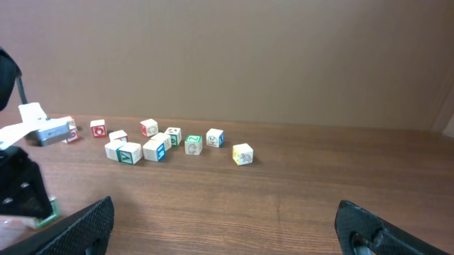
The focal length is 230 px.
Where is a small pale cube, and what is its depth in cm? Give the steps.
Position in the image: (243, 151)
Opposite edges: (242, 144), (242, 164)
Size in pixels = 164 − 144 = 20 px
True size ≈ 4.0 cm
Distance from the camera = focal length × true size / size in pixels = 230 × 4.0 / 20 = 46.0 cm
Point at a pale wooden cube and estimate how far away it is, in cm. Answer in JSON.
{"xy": [215, 134], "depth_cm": 50.4}
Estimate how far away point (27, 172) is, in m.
0.27
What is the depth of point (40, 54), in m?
0.59
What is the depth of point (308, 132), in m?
0.58
